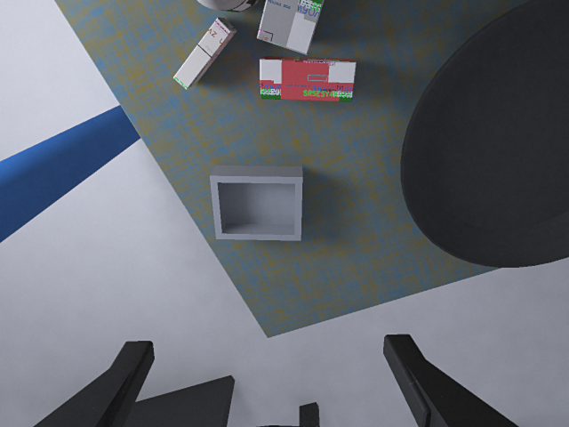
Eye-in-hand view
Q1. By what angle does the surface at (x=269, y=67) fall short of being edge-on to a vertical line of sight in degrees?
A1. 90 degrees

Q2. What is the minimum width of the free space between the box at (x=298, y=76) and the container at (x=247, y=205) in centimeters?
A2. 7.5 centimetres

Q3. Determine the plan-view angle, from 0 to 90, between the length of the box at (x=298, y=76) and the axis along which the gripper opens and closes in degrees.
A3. 1 degree

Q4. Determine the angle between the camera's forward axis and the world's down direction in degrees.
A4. 28 degrees

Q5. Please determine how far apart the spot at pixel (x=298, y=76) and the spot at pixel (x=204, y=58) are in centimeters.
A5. 8.3 centimetres

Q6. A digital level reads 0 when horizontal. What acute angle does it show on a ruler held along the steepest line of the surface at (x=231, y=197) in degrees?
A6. 0 degrees

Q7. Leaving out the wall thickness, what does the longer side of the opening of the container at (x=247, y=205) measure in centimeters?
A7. 7.9 centimetres

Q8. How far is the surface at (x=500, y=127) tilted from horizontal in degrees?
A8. 0 degrees

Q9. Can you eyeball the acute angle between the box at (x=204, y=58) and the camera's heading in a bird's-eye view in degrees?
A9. 39 degrees

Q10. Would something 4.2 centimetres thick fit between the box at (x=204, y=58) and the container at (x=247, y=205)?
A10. Yes

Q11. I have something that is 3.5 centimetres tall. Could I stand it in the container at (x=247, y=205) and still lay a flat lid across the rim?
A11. No

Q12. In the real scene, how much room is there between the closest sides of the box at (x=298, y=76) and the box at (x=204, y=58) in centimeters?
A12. 3.1 centimetres

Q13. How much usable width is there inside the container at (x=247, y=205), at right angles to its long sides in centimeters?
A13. 6.0 centimetres

